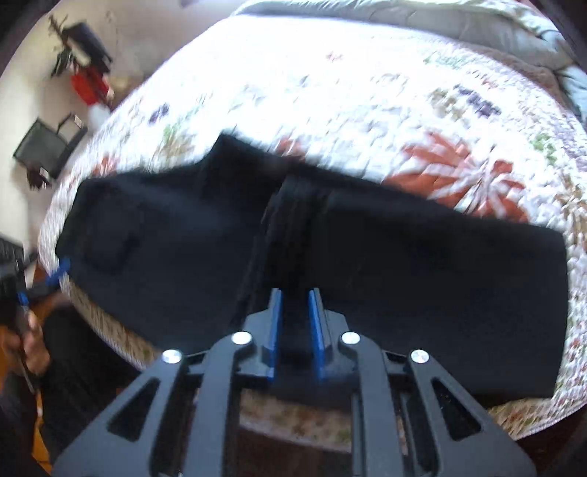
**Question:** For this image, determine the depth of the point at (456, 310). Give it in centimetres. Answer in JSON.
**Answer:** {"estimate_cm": 13.9}

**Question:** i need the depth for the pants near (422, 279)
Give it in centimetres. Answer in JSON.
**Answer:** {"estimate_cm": 15.4}

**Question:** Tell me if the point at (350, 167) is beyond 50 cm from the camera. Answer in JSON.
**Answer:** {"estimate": false}

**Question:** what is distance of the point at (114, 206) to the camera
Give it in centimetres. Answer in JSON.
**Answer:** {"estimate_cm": 23.1}

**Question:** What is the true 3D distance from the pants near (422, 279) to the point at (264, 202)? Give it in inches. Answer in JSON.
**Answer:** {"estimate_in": 5.9}

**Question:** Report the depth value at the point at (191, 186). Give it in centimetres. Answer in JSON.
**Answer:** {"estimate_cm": 22.7}

